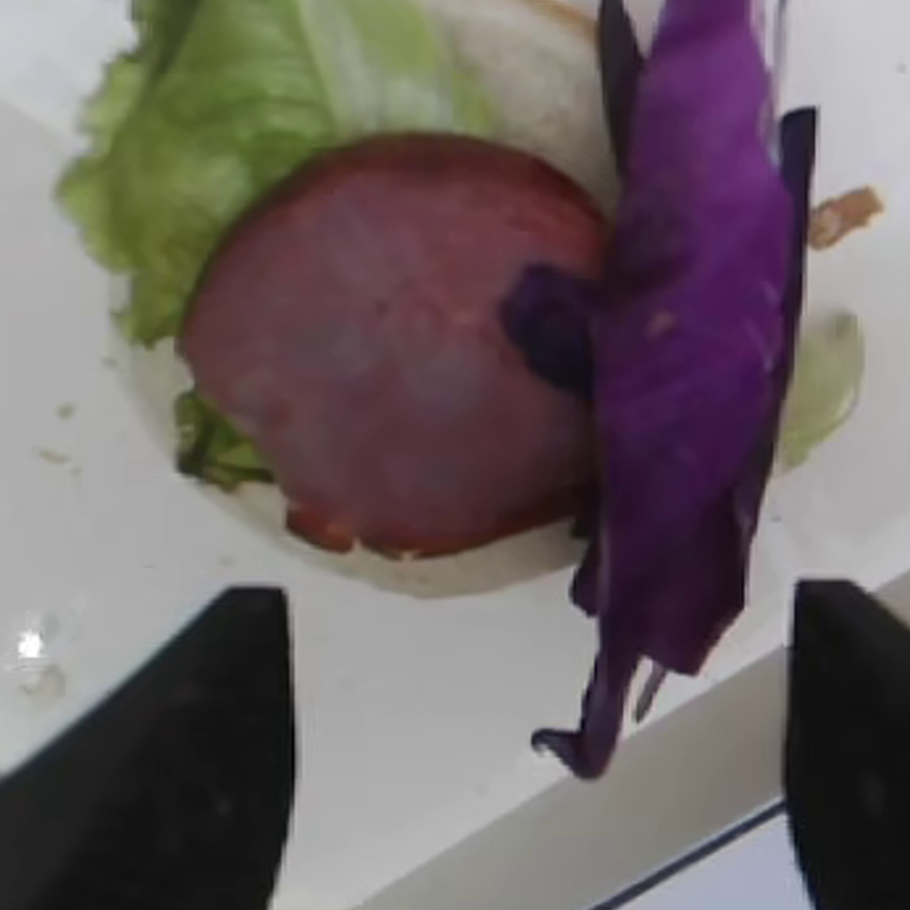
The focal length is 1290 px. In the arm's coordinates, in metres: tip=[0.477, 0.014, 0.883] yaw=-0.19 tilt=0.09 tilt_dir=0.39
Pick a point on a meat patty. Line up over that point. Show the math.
Meat patty: pixel (390, 335)
Going straight down, the gripper lands at: (504, 457)
Error right in the picture ≈ -0.014 m
Error up in the picture ≈ 0.019 m
Picture right, in the arm's axes = (cos(yaw), sin(yaw)) = (cos(-0.19), sin(-0.19)) = (0.982, -0.189)
Picture up, in the arm's axes = (-sin(yaw), cos(yaw)) = (0.189, 0.982)
Move = error right × picture right + error up × picture up = -0.014 × (0.982, -0.189) + 0.019 × (0.189, 0.982) = (-0.010, 0.021) m
Goal = tip + move = (0.477, 0.014) + (-0.010, 0.021) = (0.467, 0.035) m
Distance to move = √((-0.010)² + 0.021²) = 0.023 m
Lined up before moving (within 0.02 m)? 0.023 ≥ 0.02, so no
